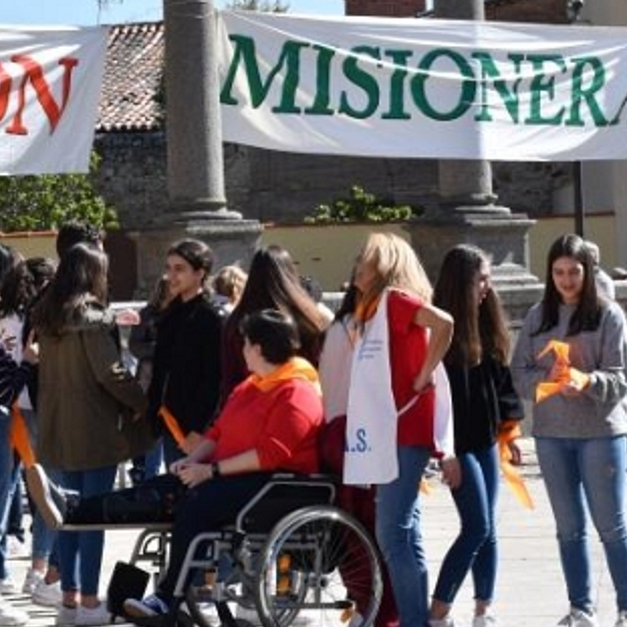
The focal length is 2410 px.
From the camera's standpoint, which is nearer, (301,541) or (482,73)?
(301,541)

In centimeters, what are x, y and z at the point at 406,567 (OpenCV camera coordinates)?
(36, 98, 938)

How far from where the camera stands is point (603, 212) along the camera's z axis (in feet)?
127

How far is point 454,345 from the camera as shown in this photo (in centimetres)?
1002

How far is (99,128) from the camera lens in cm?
4899

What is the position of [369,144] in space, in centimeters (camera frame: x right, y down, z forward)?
(40, -121, 1716)

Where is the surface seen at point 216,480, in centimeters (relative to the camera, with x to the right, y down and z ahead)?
(-40, 68, 989)

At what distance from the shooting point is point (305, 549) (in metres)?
9.85

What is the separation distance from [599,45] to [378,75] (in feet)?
7.00

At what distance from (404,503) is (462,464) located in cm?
71

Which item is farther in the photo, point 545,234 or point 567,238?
point 545,234

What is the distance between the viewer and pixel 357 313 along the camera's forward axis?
9522 millimetres

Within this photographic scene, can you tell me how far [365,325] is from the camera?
30.8 ft

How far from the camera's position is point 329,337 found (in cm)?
975

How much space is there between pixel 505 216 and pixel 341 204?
20.0m

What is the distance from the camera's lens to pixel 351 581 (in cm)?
1001

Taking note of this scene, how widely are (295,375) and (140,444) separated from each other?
48.3 inches

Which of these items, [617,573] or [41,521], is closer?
[617,573]

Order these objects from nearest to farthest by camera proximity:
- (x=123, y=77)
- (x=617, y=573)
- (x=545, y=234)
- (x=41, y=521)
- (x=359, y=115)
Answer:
(x=617, y=573)
(x=41, y=521)
(x=359, y=115)
(x=545, y=234)
(x=123, y=77)

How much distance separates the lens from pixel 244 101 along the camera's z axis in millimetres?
16848

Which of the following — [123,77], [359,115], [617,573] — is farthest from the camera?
[123,77]

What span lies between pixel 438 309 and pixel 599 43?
917 centimetres

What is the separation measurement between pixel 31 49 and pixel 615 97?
191 inches
